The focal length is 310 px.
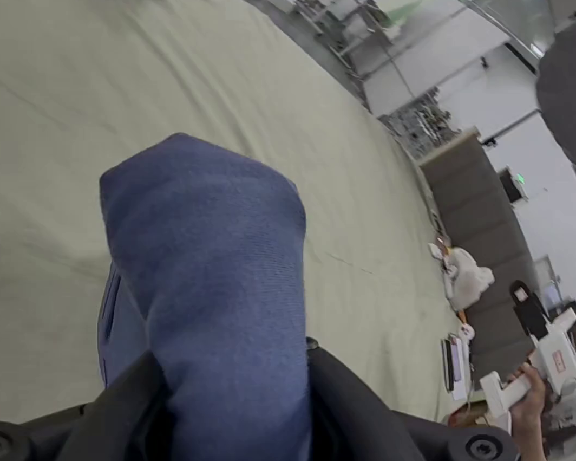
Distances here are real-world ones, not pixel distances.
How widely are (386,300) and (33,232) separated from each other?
1.981ft

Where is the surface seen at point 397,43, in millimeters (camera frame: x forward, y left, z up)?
(3279, -1478, 2299)

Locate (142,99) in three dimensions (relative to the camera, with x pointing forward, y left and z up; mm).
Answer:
(324, 178, 160)

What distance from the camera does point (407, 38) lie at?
3.18 metres

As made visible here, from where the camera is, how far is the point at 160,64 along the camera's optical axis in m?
0.37

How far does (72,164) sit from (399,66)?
12.290 feet

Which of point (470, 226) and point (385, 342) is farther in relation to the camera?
point (470, 226)

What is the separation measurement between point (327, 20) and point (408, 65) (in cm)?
212.5

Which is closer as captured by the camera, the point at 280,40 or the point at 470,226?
the point at 280,40

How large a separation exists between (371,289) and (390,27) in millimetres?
3903

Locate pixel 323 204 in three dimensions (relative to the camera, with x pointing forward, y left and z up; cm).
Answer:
(55.6, -6.5, 4.6)

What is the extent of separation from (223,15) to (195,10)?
101mm

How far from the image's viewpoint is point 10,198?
0.583ft

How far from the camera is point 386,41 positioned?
3.44m

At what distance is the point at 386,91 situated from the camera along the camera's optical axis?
3.15 metres

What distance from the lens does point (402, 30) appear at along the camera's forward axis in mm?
3287

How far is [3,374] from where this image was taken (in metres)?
0.14

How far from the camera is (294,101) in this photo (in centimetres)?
66.6

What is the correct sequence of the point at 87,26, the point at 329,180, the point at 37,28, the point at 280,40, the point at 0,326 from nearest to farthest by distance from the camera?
the point at 0,326
the point at 37,28
the point at 87,26
the point at 329,180
the point at 280,40

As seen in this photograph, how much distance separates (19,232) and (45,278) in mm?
43

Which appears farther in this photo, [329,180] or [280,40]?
[280,40]

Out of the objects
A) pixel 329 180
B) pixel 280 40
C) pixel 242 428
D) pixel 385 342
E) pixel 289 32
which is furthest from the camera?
pixel 289 32

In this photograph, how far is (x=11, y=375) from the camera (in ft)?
0.46
